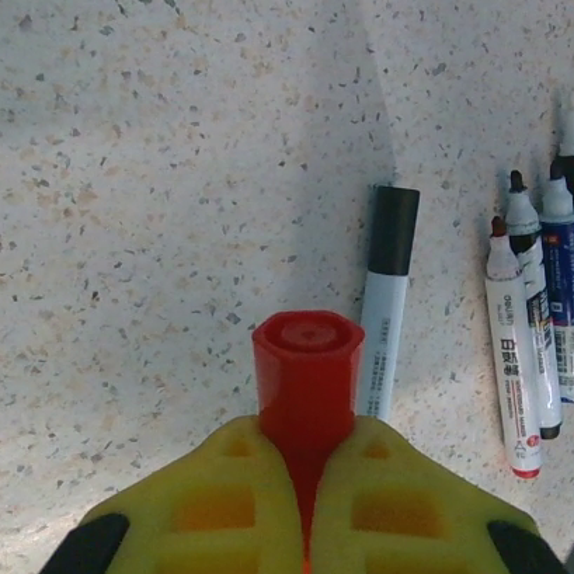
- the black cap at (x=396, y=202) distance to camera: 19.0 cm
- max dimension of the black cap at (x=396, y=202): 3.0 cm
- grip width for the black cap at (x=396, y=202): 1.4 cm
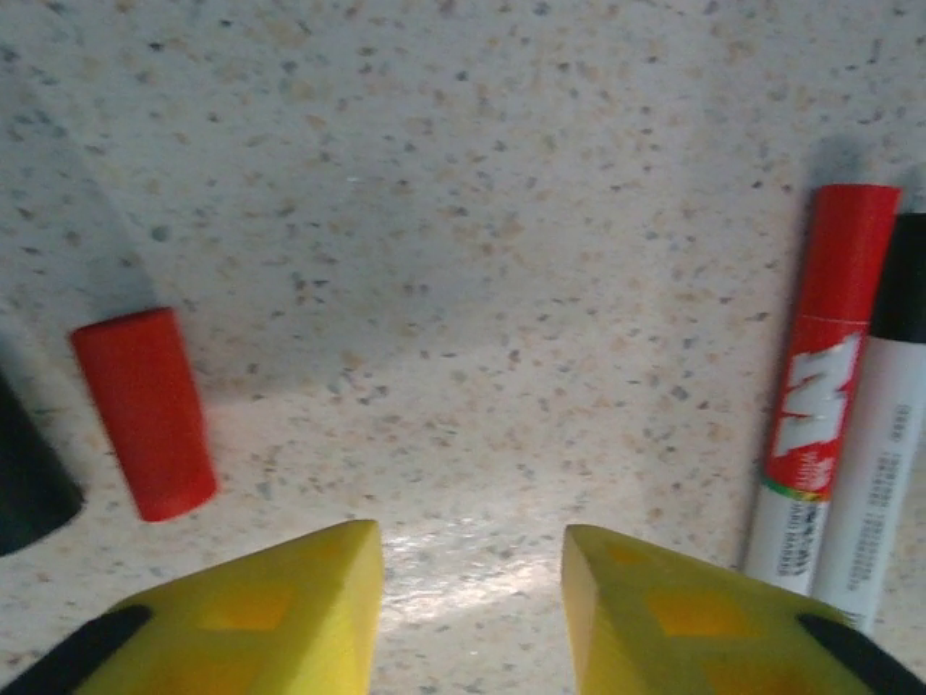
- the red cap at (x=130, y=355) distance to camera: 10.0 cm
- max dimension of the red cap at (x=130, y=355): 3.9 cm
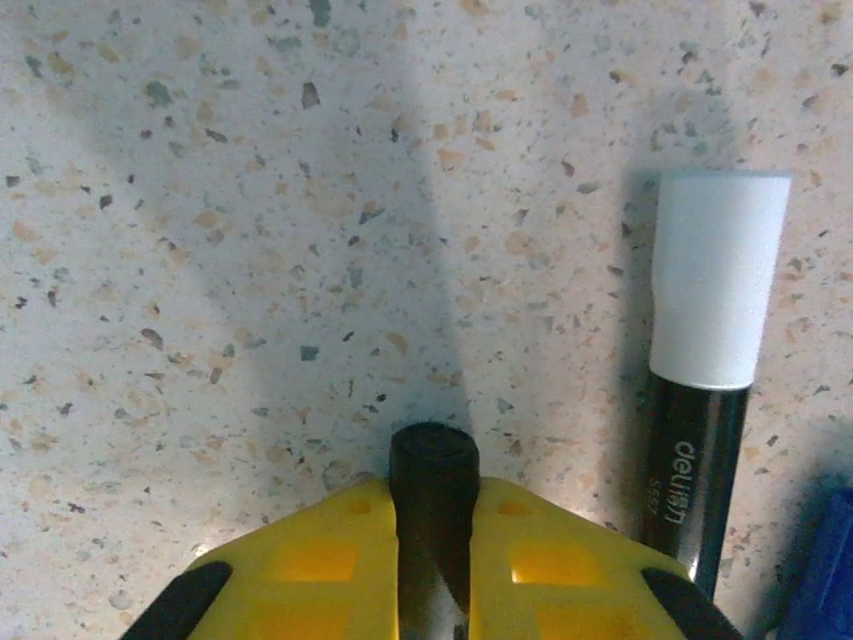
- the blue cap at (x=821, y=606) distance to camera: 9.0 cm
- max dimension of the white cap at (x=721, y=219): 3.0 cm
